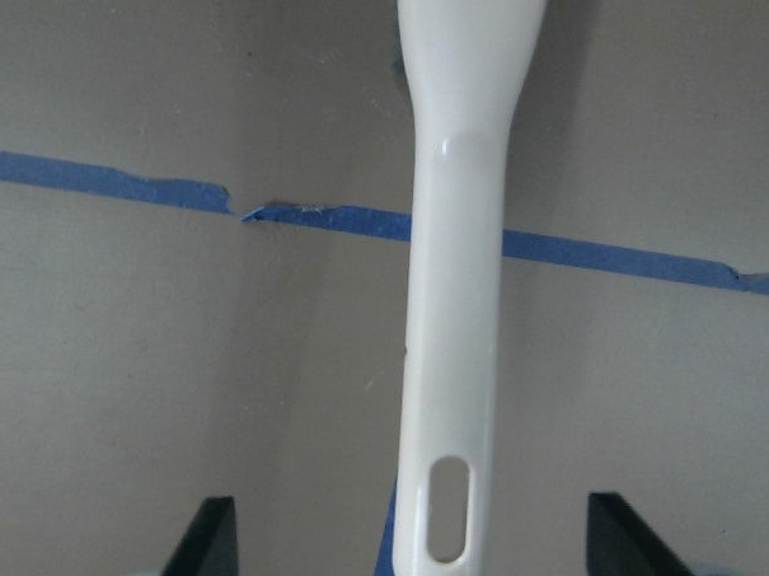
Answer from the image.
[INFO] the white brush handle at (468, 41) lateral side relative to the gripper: right
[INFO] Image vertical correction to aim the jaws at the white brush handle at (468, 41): up
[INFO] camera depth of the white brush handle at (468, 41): 0.141m
